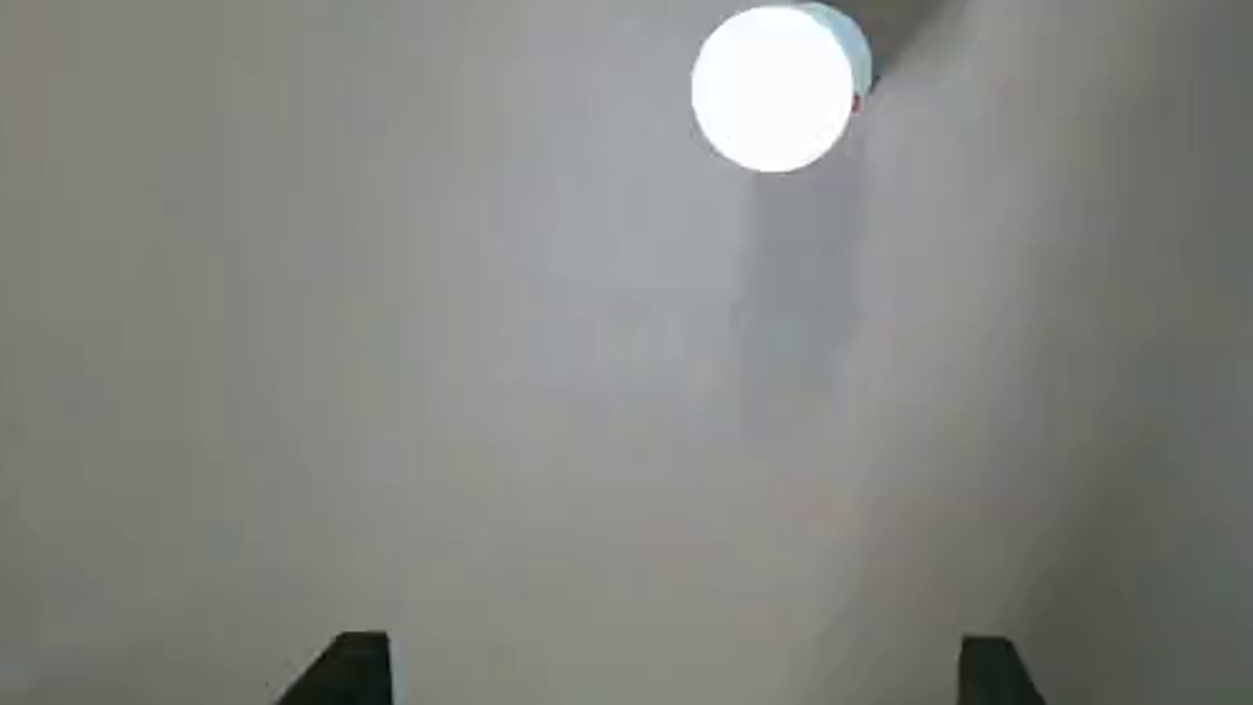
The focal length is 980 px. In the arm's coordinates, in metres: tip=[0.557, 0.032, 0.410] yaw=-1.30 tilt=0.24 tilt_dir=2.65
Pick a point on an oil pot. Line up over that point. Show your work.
Oil pot: pixel (779, 87)
Spot straight below the gripper: (854, 208)
Gap right in the picture ~ -0.019 m
Gap up in the picture ~ 0.075 m
Picture right, in the arm's axes = (cos(yaw), sin(yaw)) = (cos(-1.30), sin(-1.30)) = (0.267, -0.964)
Picture up, in the arm's axes = (-sin(yaw), cos(yaw)) = (0.964, 0.267)
Move = gap right * picture right + gap up * picture up = -0.019 * (0.267, -0.964) + 0.075 * (0.964, 0.267) = (0.067, 0.038) m
New position = tip + move = (0.557, 0.032) + (0.067, 0.038) = (0.624, 0.070) m
Length of the move = sqrt(0.067**2 + 0.038**2) = 0.077 m
Already lined up (within 0.02 m)? 0.077 >= 0.02, so no
